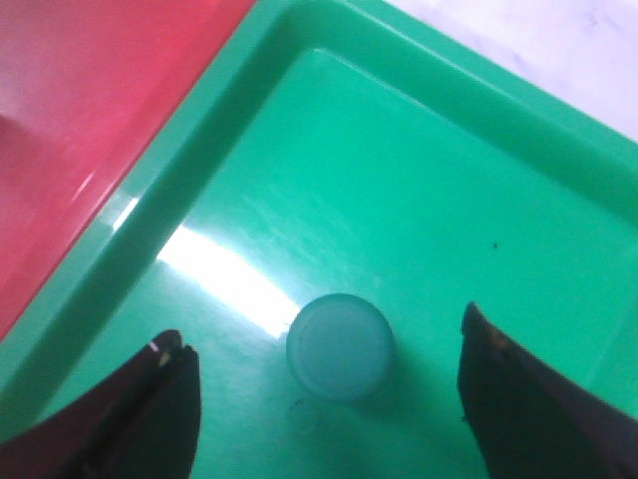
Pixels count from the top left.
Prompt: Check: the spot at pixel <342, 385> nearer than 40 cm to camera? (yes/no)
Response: yes

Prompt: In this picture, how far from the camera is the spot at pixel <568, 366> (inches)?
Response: The estimated depth of the spot at pixel <568, 366> from the camera is 9.5 in.

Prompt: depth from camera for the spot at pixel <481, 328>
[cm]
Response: Seen from the camera, the spot at pixel <481, 328> lies at a depth of 10.7 cm.

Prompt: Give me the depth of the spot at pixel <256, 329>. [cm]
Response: From the viewpoint of this photo, the spot at pixel <256, 329> is 24.3 cm away.

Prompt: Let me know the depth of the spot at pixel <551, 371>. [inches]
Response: The spot at pixel <551, 371> sits 3.5 in from the camera.

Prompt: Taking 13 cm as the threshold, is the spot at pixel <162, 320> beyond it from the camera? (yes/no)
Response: yes

